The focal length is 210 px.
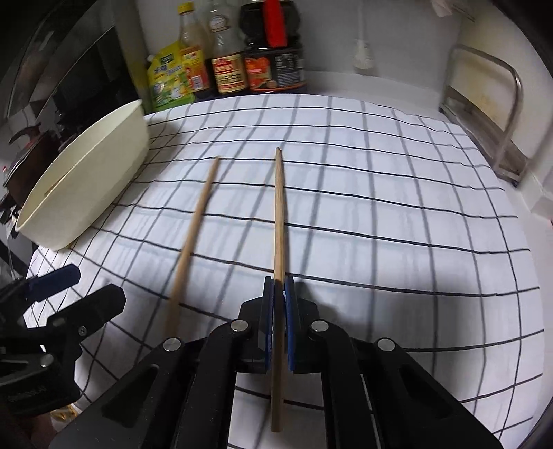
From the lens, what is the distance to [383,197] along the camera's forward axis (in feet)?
0.54

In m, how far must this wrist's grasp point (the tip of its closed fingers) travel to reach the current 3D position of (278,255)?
0.03

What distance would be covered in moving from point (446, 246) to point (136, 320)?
0.24 m

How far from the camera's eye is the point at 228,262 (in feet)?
0.48

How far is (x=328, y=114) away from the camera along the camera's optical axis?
0.24 metres

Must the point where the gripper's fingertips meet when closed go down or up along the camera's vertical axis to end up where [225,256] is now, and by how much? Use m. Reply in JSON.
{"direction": "up", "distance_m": 0.022}

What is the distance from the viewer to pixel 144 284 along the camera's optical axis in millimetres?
141

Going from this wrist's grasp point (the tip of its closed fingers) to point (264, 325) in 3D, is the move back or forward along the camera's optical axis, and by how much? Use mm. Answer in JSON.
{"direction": "back", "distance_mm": 51}

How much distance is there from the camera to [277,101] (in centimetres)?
26.8

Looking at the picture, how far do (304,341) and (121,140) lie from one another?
26.6 cm

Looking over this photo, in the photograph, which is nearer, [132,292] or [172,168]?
[132,292]

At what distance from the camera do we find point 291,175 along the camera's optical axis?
0.19m

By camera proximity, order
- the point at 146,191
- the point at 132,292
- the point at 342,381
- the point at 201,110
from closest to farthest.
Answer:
the point at 342,381 → the point at 132,292 → the point at 146,191 → the point at 201,110

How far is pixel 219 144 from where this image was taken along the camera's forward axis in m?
0.24

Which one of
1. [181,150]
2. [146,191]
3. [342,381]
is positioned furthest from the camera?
[181,150]

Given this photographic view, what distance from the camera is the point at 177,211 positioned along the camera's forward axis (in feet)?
0.60

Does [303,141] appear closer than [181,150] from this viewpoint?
Yes

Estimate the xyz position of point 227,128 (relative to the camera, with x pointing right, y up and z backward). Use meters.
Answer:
(-0.070, 0.151, -0.267)

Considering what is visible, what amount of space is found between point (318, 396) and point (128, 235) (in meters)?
0.21

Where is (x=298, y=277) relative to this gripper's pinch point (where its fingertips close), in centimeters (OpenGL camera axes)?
(1.2, 1.0, -0.5)

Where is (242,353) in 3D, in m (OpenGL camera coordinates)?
(-0.012, -0.041, -0.066)

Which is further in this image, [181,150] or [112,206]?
[181,150]

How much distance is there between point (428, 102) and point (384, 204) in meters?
0.36

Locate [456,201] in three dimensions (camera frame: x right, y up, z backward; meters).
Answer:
(0.171, 0.033, -0.149)

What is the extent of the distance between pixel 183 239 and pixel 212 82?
359mm

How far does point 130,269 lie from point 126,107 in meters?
0.32

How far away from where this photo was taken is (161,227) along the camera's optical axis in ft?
0.57
